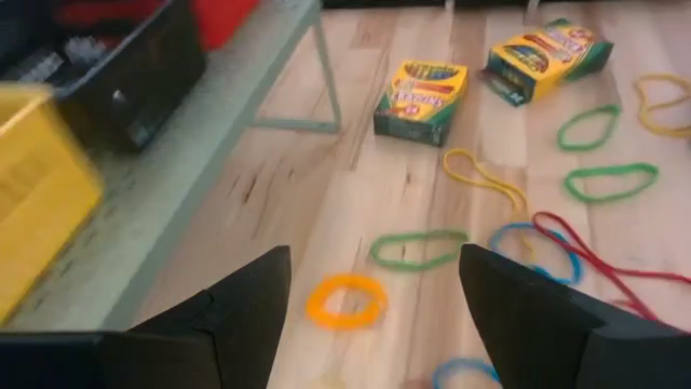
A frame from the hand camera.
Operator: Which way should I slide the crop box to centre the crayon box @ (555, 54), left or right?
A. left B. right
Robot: B
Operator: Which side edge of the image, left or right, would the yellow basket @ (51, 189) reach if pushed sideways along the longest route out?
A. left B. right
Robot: B
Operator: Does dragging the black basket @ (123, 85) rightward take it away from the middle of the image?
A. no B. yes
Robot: A
